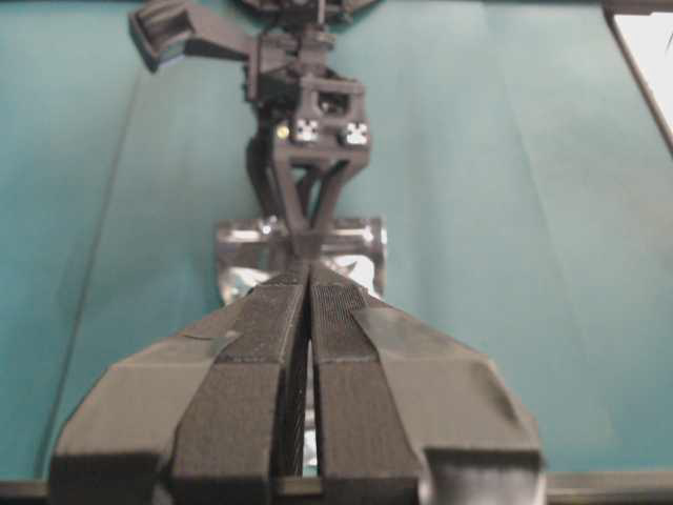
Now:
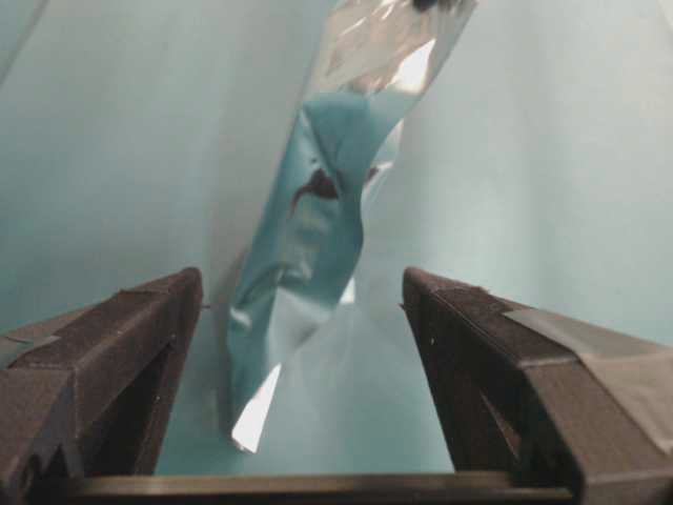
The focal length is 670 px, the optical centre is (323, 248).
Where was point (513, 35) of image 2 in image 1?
[414, 164]
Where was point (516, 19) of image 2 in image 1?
[416, 152]
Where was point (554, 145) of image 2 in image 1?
[437, 239]
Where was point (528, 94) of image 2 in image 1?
[423, 206]
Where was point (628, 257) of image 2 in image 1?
[478, 305]
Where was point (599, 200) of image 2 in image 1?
[464, 271]
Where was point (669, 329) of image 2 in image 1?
[499, 344]
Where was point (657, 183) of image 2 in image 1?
[501, 254]
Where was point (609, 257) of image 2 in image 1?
[467, 306]
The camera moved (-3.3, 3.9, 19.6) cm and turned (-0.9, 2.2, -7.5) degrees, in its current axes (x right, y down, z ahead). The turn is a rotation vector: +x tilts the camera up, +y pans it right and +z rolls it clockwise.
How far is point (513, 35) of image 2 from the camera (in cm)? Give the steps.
In image 1: (414, 164)
Lens distortion: small
Without the rotation = (414, 164) rotated by (0.9, -2.2, 7.5) degrees = (399, 165)
Parallax in y = 165 − 35 = 130 px
Pixels from centre = 165 − 248 = -83 px
Depth = (focal length × move down − pixels from centre × move ahead) ÷ parallax = (670 × 3.9 − (-83) × 19.6) ÷ 130 = (2613 − (-1626.8)) ÷ 130 = 4239.8 ÷ 130 = 32.6 cm
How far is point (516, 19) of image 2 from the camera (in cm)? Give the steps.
In image 1: (416, 152)
Lens distortion: small
Without the rotation = (416, 152) rotated by (0.9, -2.2, 7.5) degrees = (403, 153)
Parallax in y = 153 − 19 = 134 px
Pixels from centre = 153 − 248 = -95 px
Depth = (focal length × move down − pixels from centre × move ahead) ÷ parallax = (670 × 3.9 − (-95) × 19.6) ÷ 134 = (2613 − (-1862)) ÷ 134 = 4475 ÷ 134 = 33.4 cm
